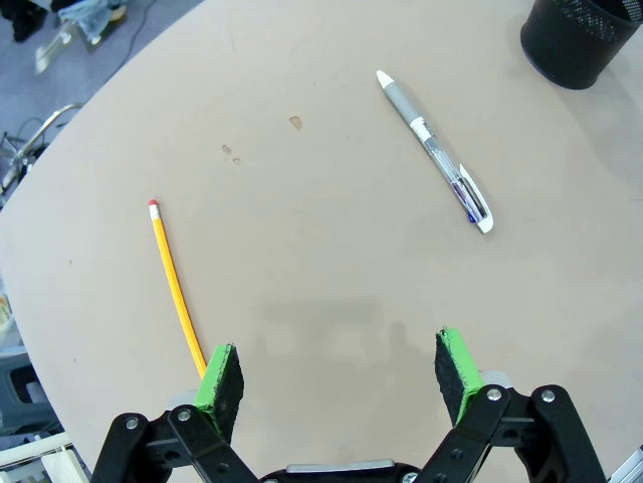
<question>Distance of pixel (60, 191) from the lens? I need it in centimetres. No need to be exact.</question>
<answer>Around 30 centimetres.</answer>
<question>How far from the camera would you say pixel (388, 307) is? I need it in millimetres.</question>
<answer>Depth: 243 millimetres.</answer>
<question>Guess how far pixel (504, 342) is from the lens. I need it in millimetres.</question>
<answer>Roughly 229 millimetres.</answer>
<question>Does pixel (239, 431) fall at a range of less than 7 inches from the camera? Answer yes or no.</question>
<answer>no</answer>
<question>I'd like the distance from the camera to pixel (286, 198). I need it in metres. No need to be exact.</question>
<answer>Looks like 0.26 metres.</answer>
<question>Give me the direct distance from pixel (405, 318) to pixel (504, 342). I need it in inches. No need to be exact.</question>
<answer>roughly 3 inches</answer>
